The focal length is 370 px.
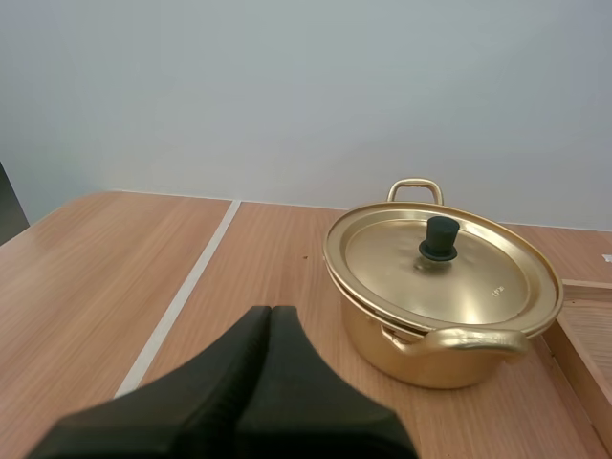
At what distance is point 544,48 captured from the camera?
37.5 cm

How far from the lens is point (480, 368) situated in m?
0.24

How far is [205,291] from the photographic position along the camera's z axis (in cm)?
34.3

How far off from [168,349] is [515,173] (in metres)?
0.42

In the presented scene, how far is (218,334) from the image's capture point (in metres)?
0.30

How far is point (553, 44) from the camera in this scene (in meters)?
0.37

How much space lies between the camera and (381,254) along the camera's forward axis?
278 millimetres

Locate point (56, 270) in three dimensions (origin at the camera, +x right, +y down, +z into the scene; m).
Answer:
(-0.250, 0.040, 0.359)

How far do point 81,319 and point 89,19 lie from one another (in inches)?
12.87

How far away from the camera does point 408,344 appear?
0.736ft

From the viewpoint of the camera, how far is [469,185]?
460mm

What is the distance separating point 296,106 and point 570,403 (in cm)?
37.3

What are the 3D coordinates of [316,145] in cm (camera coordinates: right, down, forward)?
(0.4, -10.1, 45.4)

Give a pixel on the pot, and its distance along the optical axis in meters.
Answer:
(442, 316), 0.226 meters

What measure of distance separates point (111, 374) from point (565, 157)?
50.4 cm

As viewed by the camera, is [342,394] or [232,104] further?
[232,104]

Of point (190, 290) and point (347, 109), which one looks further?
point (347, 109)

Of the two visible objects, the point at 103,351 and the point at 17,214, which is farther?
the point at 17,214
